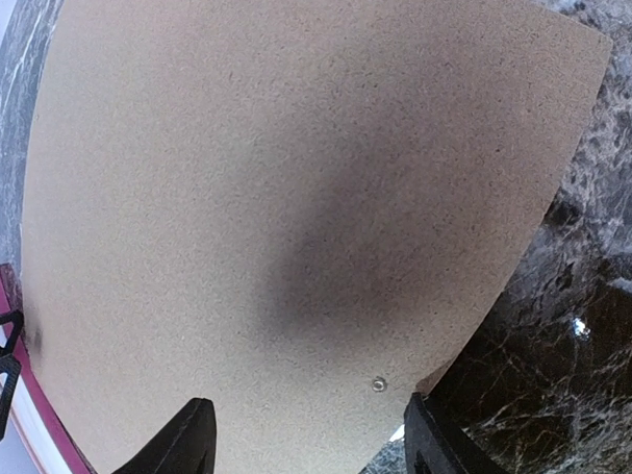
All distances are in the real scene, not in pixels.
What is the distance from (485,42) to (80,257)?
22.5 cm

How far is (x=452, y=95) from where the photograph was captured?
83mm

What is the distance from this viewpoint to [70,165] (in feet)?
0.591

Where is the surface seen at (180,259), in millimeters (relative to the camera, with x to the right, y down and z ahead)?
(-54, 9, 136)

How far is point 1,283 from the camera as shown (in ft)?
1.055

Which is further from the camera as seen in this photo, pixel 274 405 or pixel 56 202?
pixel 56 202

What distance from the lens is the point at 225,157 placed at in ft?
0.390

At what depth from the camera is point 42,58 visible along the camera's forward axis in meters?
0.205

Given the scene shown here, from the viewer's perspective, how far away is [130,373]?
0.569ft

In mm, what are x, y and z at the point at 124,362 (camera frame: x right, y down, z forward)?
(-109, 71, 174)

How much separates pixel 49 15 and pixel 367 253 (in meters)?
0.319

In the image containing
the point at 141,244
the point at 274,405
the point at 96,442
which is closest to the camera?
the point at 274,405

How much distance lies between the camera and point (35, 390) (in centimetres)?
29.1

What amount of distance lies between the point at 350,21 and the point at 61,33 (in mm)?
230

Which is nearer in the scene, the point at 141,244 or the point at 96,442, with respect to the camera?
the point at 141,244

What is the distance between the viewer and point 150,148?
138mm

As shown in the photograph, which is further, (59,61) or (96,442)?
(96,442)

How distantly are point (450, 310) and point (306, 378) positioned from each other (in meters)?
0.054

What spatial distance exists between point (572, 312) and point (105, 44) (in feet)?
0.770

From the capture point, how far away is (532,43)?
0.070 metres

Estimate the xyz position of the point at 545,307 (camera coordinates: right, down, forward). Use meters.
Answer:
(0.059, 0.018, 0.078)

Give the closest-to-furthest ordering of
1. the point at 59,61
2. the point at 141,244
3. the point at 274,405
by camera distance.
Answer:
1. the point at 274,405
2. the point at 141,244
3. the point at 59,61

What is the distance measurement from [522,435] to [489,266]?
0.179 feet
